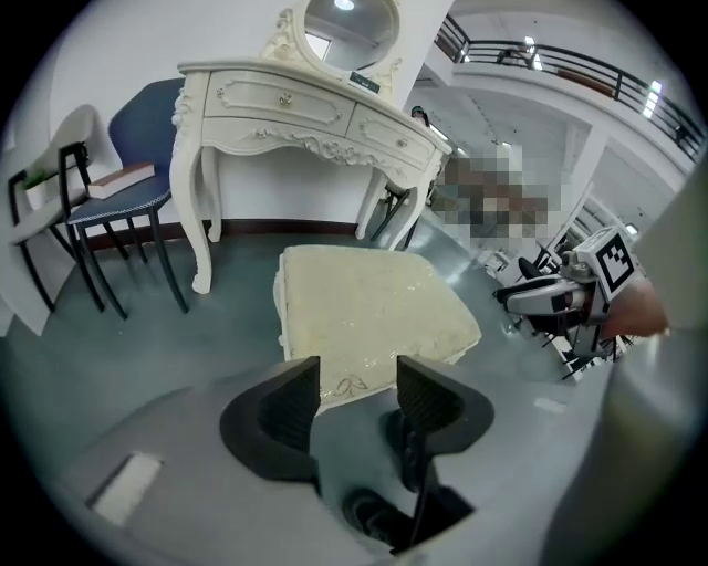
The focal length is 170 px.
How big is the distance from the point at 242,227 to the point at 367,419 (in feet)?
3.61

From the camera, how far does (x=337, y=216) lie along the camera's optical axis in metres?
1.10

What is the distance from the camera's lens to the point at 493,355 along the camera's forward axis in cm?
86.9

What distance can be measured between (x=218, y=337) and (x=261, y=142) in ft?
2.04

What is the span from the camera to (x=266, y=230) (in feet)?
3.02

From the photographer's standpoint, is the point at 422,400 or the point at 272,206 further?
the point at 272,206

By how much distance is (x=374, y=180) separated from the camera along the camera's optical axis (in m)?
0.96

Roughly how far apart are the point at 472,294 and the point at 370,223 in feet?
3.71

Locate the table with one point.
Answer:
(300, 105)

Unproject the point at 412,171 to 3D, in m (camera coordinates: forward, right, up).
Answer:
(0.590, 0.222, 0.445)

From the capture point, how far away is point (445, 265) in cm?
151.8

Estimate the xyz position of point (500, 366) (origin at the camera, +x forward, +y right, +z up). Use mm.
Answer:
(815, 930, -557)

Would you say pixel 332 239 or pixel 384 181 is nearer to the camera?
pixel 384 181

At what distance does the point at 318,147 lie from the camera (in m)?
0.41

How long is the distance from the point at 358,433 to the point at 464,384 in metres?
0.57

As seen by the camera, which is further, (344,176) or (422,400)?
(344,176)

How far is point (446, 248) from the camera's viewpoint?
1911 millimetres

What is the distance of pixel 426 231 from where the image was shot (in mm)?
2078
